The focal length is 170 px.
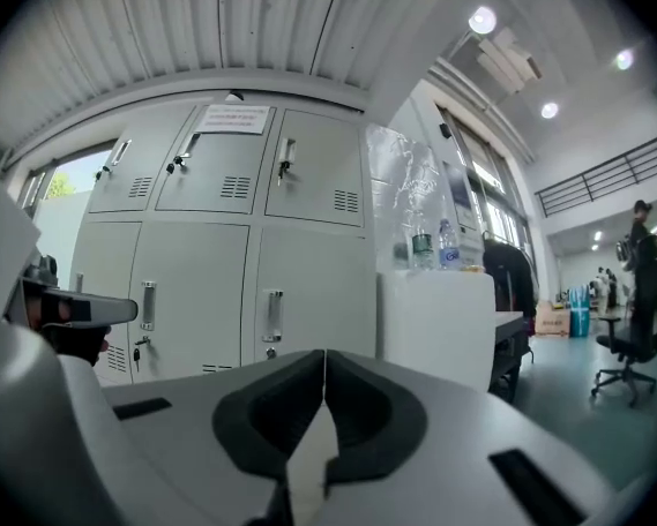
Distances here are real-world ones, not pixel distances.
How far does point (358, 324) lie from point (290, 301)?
17.3cm

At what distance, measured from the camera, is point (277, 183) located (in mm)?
420

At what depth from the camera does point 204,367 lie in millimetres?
294

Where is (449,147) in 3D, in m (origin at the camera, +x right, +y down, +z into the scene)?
(1.380, -1.317, 1.544)

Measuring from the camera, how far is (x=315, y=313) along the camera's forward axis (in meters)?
0.38

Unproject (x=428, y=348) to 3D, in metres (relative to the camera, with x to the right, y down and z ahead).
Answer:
(0.262, 0.223, 0.392)

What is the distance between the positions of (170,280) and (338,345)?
0.41m

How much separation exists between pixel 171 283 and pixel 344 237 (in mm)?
426

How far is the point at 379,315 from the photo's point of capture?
46.0 cm

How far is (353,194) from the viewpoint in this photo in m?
0.48

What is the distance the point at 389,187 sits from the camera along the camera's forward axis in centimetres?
59.4

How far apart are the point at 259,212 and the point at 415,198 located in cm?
56.4

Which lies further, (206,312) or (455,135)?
(455,135)

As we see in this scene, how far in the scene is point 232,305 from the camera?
13.38 inches

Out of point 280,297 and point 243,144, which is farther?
point 243,144

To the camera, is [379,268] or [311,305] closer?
[311,305]

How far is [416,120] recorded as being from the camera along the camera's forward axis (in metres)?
1.47

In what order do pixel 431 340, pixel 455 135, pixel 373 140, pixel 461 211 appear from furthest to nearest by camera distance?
pixel 455 135 → pixel 461 211 → pixel 373 140 → pixel 431 340

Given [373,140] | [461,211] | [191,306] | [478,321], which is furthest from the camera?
[461,211]

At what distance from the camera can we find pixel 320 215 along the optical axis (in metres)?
0.44

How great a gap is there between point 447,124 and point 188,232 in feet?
13.51

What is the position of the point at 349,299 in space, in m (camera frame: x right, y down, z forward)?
(0.050, 0.087, 0.412)

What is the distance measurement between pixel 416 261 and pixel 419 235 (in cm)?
8.2
